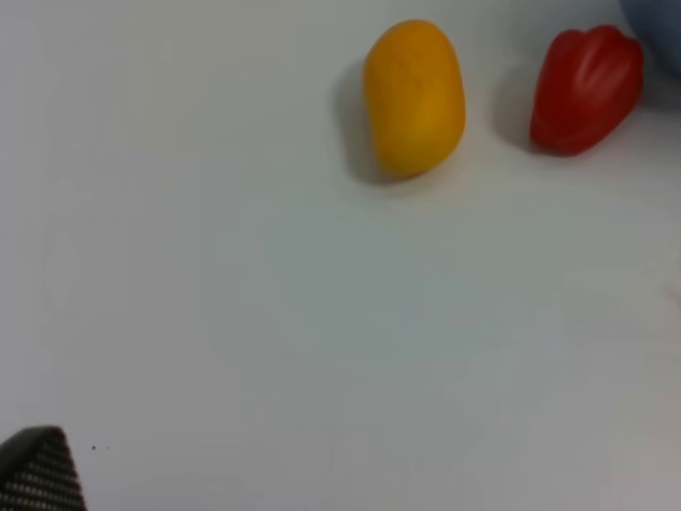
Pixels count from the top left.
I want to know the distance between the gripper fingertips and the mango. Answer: 286 mm in a straight line.
